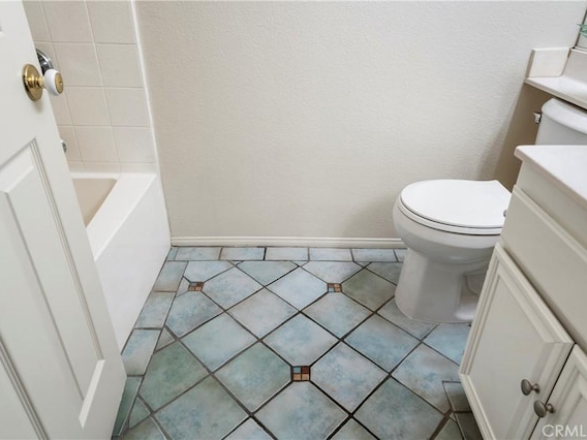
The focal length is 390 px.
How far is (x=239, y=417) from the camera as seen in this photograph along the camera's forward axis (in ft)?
3.80

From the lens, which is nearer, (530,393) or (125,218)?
(530,393)

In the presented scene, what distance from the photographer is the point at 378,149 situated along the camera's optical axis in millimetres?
1708

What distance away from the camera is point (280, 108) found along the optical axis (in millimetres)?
1623

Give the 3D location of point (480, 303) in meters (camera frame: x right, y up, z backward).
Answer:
(0.47, -0.21, -0.98)

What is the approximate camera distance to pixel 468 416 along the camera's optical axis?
1158 millimetres

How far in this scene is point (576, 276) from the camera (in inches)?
25.3

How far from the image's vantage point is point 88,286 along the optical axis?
0.93 m

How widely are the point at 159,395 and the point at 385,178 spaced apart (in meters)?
1.24

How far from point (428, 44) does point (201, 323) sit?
4.54ft

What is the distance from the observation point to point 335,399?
1212mm

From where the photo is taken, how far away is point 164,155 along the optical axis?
1.73 meters

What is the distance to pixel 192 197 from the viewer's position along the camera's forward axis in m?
1.83

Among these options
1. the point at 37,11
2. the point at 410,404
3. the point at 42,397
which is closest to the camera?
the point at 42,397

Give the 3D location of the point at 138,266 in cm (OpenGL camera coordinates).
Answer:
(-60, -18, -154)

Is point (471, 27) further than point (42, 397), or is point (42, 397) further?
point (471, 27)

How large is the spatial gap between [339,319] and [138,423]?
0.76 m

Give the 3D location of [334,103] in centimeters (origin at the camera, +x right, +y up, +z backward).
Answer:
(17, 48, -161)

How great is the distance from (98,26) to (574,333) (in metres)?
1.70

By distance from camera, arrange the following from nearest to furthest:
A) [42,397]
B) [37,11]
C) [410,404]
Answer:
[42,397], [410,404], [37,11]

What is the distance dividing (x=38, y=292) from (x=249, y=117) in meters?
1.11

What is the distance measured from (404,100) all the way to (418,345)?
0.97 meters

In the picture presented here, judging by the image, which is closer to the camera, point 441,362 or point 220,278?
point 441,362
